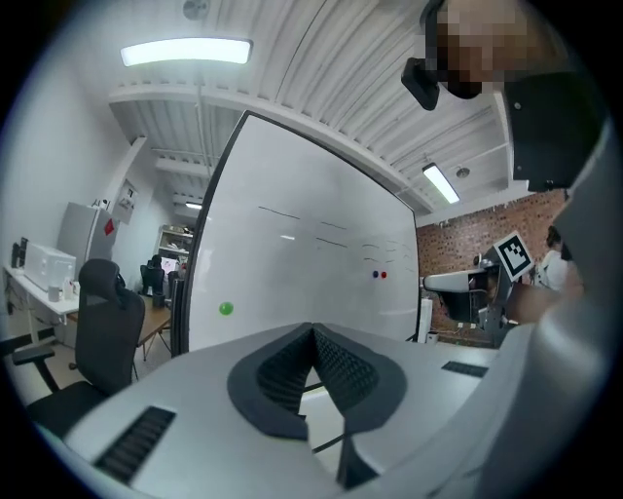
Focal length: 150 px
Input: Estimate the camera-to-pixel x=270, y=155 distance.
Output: 16.8 inches
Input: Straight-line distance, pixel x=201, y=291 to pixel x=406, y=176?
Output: 125.1 inches
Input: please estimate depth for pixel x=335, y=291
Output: 19.0 inches
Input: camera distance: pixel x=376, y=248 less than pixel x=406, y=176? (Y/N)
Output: Y
